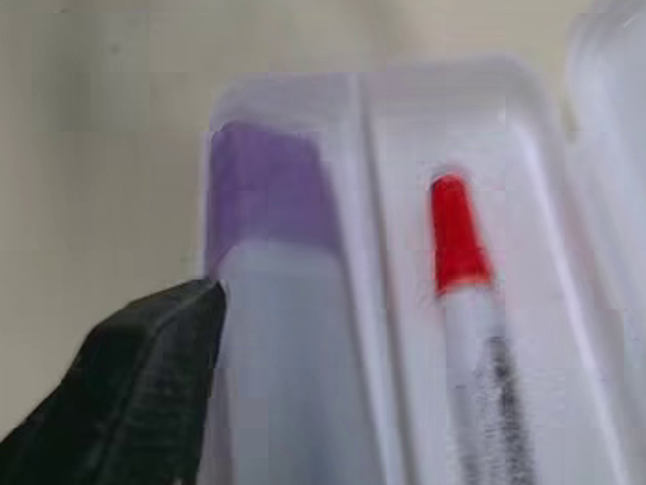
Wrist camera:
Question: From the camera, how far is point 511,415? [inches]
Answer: I'd estimate 6 in.

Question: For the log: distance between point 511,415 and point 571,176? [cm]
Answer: My estimate is 7 cm.

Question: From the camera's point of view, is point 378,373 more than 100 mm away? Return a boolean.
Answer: True

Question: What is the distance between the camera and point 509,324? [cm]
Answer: It's about 17 cm away.

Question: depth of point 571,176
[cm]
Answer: 19 cm or so.

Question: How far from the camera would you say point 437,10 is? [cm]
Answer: Its depth is about 23 cm.

